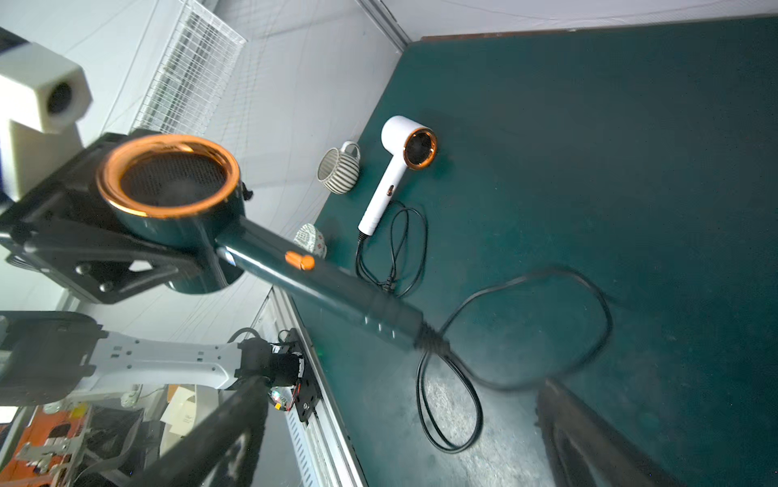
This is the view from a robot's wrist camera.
Can you confirm the jaws are lined up with the green hair dryer at pixel x=320, y=278 to within 0.03 m? Write 1 for yes and 0 for no. 0
Suppose you drive the end effector forward by 0.06 m. Would you still come up short of the green hair dryer at pixel x=320, y=278? Write 1 for yes and 0 for no. 1
